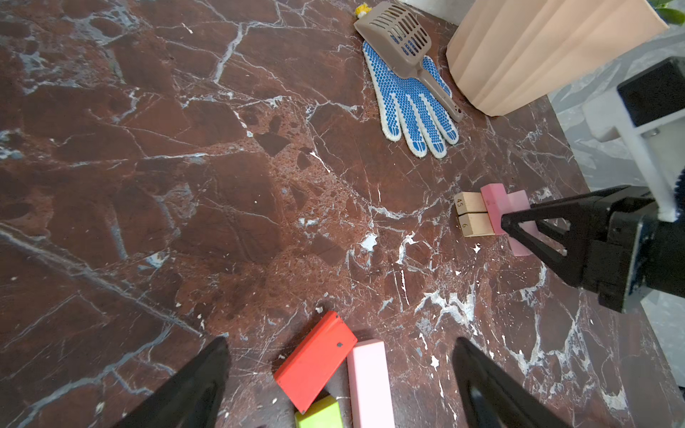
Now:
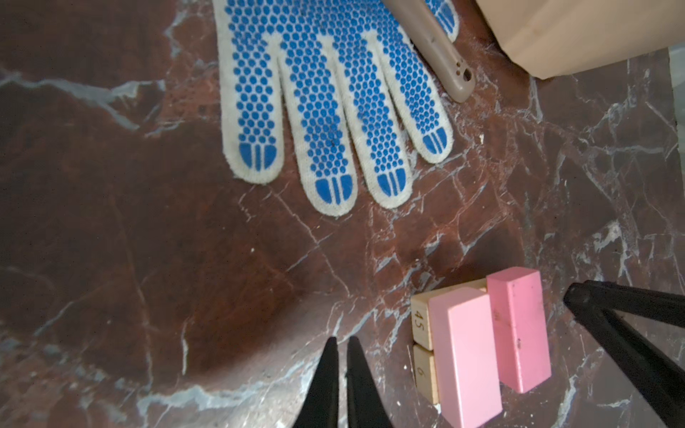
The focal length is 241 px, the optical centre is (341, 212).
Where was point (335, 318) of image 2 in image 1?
[425, 197]
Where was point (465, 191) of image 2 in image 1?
[467, 158]
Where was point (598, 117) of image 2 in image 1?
[523, 136]
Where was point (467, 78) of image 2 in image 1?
[459, 112]
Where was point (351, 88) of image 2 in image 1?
[418, 112]
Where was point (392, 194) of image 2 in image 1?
[439, 151]
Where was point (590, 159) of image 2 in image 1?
[524, 155]
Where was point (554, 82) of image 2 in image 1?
[497, 119]
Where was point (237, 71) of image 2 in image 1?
[384, 103]
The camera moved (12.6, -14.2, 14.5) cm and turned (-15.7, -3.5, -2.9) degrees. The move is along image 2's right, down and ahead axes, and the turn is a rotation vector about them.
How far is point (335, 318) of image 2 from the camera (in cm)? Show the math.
Same point in image 1: (425, 197)
Lens distortion: small, but non-square pixels can throw off triangulation
Depth by eye ≈ 12.6 cm
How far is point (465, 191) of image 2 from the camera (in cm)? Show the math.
Same point in image 1: (467, 158)
Lens distortion: small
Without the rotation = (467, 158) rotated by (15.7, 3.5, 2.9) degrees = (506, 87)
Disparity in y = 87 - 191 = -104 px
Pixels from centre = 87 - 212 = -125 px
Depth = (focal length * move down - pixels from centre * move ahead) / disparity = (241 * (-14.2) - (-125) * 14.5) / (-104) = (-3422.2 - (-1812.5)) / (-104) = -1609.7 / (-104) = 15.5 cm
